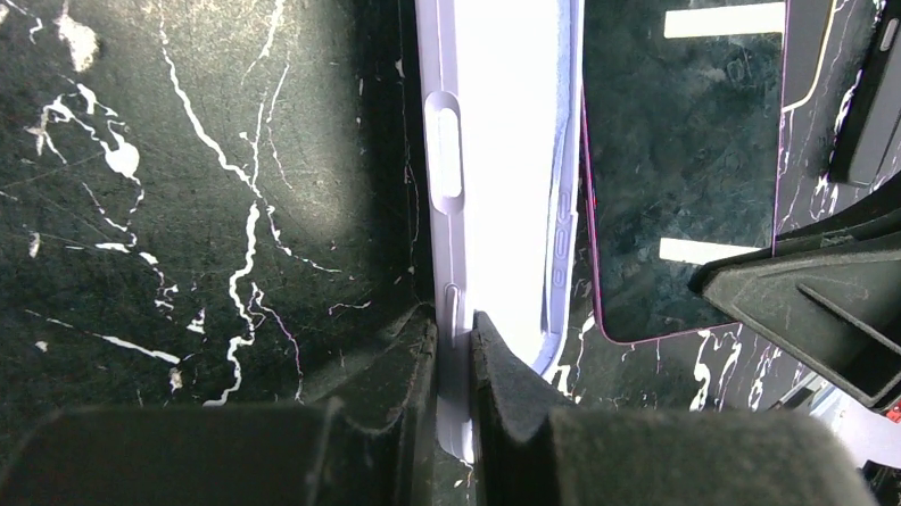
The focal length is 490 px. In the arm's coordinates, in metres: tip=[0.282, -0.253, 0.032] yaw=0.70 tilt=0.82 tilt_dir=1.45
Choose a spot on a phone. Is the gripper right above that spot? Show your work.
Phone: pixel (682, 38)
Spot straight below the gripper: (425, 301)
Offset right in the image ≈ 0.084 m
Offset up in the image ≈ 0.081 m
Image right, in the arm's axes = (cos(yaw), sin(yaw)) = (cos(0.70), sin(0.70)) = (0.765, 0.644)
Image up, in the arm's axes = (-sin(yaw), cos(yaw)) = (-0.644, 0.765)
Move = offset right × image right + offset up × image up = 0.084 × (0.765, 0.644) + 0.081 × (-0.644, 0.765) = (0.012, 0.116) m
Target = tip + move = (0.282, -0.253) + (0.012, 0.116) = (0.294, -0.137) m
Distance to move = √(0.012² + 0.116²) = 0.117 m
Lined up (within 0.02 m)? 0.117 ≥ 0.02, so no
